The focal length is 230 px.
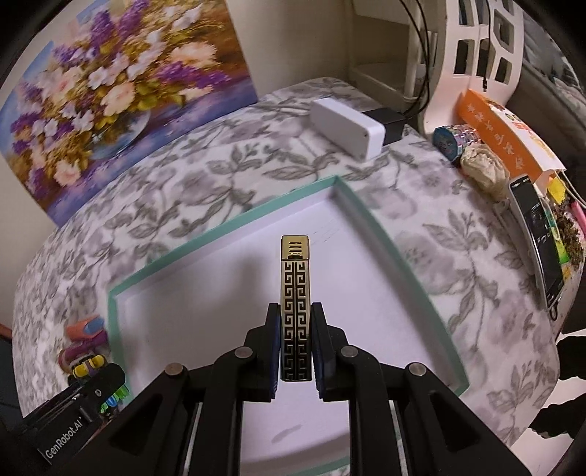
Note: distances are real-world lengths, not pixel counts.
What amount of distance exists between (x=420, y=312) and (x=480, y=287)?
0.086 metres

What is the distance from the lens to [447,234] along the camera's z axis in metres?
0.196

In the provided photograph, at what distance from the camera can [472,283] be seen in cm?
16.9

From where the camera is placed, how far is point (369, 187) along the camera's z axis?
23.5 centimetres

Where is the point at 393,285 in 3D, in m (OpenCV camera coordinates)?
(0.089, 0.030, 0.181)

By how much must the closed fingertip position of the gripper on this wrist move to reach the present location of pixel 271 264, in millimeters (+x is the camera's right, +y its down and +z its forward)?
(-20, -25, 80)

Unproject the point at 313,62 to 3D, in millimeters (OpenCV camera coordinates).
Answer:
(48, -428, 373)

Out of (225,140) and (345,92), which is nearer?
(225,140)

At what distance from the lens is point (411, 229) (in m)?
0.205

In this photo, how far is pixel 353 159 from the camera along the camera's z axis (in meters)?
0.257

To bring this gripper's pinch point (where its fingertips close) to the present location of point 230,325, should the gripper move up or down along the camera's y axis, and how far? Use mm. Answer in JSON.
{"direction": "down", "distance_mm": 29}

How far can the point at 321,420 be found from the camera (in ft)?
0.467

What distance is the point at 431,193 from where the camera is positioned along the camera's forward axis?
22.0 centimetres

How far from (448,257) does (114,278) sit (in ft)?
1.312

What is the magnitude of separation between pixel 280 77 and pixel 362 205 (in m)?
0.396

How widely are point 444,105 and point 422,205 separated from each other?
0.689 feet

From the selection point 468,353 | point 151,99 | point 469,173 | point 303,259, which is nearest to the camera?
point 303,259

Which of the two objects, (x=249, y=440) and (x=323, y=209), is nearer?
(x=249, y=440)

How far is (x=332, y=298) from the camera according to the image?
187 millimetres

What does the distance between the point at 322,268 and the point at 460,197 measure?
19.7 cm

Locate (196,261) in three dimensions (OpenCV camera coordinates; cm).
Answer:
(-10.0, 1.0, 22.2)

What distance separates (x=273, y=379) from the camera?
2.78 inches

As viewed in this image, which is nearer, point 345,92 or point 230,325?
point 230,325

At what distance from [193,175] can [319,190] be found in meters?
0.188

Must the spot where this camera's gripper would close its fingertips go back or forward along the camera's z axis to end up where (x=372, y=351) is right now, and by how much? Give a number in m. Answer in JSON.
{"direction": "forward", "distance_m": 0.032}

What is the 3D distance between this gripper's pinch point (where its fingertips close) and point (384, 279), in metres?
0.099

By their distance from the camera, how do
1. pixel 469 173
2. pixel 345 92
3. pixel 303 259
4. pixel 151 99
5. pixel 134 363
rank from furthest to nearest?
1. pixel 345 92
2. pixel 151 99
3. pixel 469 173
4. pixel 134 363
5. pixel 303 259
